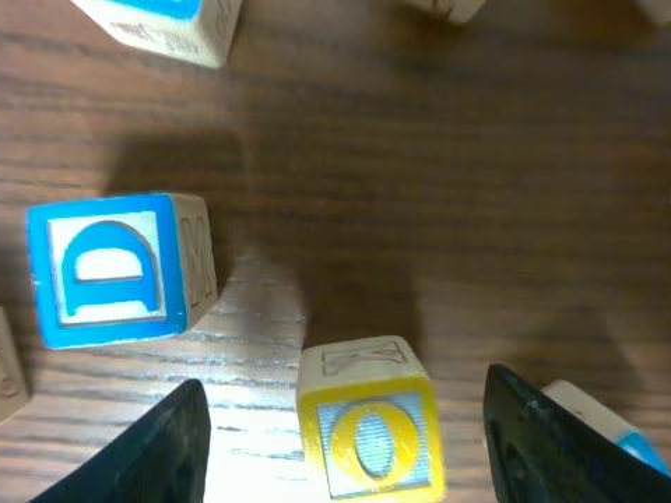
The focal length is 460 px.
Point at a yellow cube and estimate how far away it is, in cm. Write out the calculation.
Position in the image: (368, 411)
Edge pixels: (300, 432), (436, 415)
Span in the image = √((436 - 300)² + (432 - 415)²) = 137 px
Physical span ≈ 3.0 cm
Depth = focal length × physical span / span in the image = 460 × 3.0 / 137 = 10.1 cm
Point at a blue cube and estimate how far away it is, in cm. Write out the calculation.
Position in the image: (122, 259)
Edge pixels: (114, 198), (131, 339)
Span in the image = √((131 - 114)² + (339 - 198)²) = 142 px
Physical span ≈ 3.0 cm
Depth = focal length × physical span / span in the image = 460 × 3.0 / 142 = 9.7 cm
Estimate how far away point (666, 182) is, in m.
0.127
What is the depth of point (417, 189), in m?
0.125
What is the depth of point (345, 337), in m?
0.128
